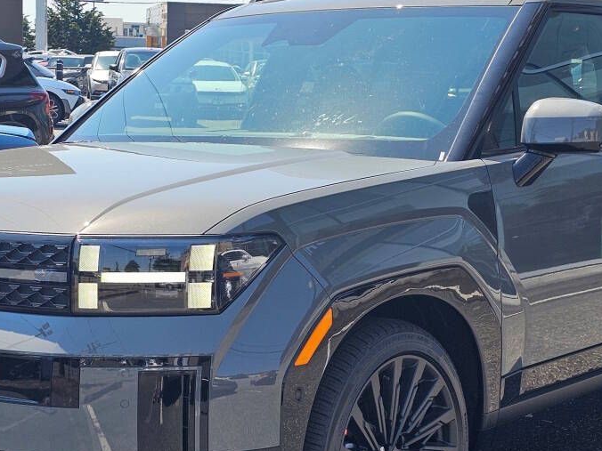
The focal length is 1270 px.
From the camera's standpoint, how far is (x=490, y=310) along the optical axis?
3.86m

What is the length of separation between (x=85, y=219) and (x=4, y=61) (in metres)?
11.1

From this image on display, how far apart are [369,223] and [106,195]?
0.72 m

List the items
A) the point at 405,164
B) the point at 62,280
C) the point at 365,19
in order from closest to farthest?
the point at 62,280
the point at 405,164
the point at 365,19

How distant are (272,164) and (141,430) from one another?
1.09 metres

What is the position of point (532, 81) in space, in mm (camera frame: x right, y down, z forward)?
(775, -483, 4287)

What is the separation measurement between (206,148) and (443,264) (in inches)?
38.7

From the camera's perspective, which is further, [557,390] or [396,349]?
[557,390]

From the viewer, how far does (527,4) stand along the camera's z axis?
172 inches

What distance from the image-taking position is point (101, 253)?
3105 millimetres

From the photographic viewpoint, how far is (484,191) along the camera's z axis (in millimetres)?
3889

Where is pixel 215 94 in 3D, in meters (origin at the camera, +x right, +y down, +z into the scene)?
(-0.31, -0.48, 4.65)

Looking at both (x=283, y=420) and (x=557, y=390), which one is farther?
(x=557, y=390)

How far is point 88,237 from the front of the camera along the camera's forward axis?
312 cm

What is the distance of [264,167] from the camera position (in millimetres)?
3785

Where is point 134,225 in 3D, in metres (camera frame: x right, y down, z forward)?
(-0.41, 0.00, 3.16)

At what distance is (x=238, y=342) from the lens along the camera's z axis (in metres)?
3.10

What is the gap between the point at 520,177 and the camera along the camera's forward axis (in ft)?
13.2

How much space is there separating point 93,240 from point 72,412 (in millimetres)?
423

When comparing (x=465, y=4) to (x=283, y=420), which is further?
(x=465, y=4)

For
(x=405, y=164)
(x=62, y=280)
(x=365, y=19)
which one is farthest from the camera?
(x=365, y=19)

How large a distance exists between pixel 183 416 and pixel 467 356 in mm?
1175

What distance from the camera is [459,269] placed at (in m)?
3.72
